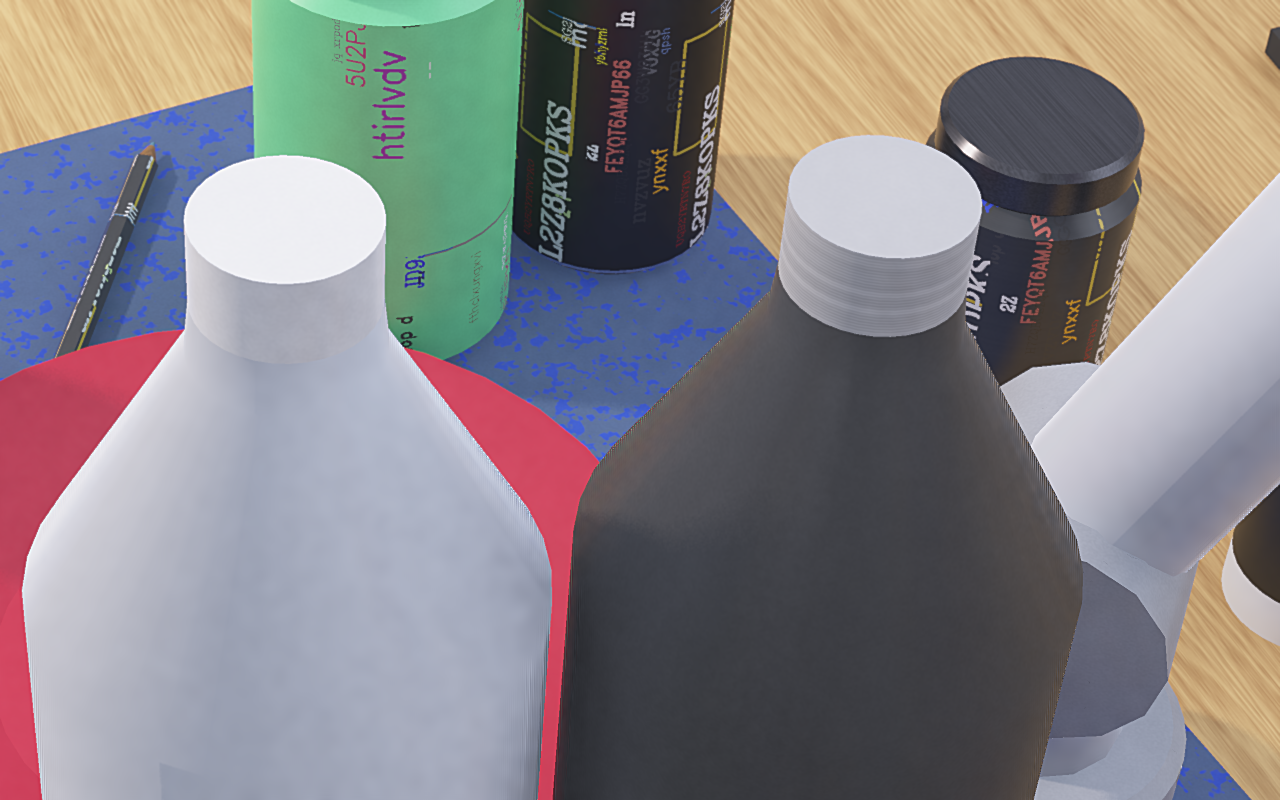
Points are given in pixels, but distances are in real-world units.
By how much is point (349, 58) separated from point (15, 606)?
0.170 meters

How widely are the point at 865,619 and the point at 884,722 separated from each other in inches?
0.71

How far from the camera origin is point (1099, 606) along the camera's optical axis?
2.265 ft

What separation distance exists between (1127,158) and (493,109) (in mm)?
175

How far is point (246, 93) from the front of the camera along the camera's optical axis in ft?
3.228

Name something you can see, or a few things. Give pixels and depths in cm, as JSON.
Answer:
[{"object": "jar", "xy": [1044, 206], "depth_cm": 83.5}]

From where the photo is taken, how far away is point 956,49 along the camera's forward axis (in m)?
1.030

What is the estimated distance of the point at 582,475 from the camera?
838 mm

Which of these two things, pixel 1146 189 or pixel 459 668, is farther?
pixel 1146 189

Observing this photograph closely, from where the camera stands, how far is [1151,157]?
994 mm

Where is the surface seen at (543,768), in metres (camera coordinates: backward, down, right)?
(-0.768, 0.093, -0.024)

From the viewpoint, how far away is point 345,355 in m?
0.460

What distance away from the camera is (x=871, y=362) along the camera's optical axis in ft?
1.551

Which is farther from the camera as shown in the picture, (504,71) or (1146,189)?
(1146,189)

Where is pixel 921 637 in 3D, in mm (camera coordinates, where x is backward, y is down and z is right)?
(-489, 38, 45)

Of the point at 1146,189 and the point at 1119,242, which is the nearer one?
the point at 1119,242

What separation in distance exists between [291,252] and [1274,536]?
0.432 m

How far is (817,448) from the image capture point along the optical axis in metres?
0.479
